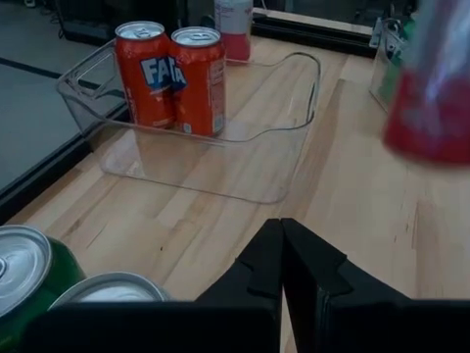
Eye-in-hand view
In a left-right flipped copy of this picture, which side would the silver can @ (115,285) be on relative to the green can @ (4,274), right or left?
Left.
Towing the red can @ (143,42) and the green can @ (4,274) away from the lens together, is the green can @ (4,274) the trailing one?
Yes.
If tape were laid horizontally from the left edge of the picture, which would it reach using less tape, the green can @ (4,274) or the silver can @ (115,285)?
The green can.
If you read the image row by row starting at the top edge, which of the red can @ (143,42) or the green can @ (4,274) comes up first?
The red can.
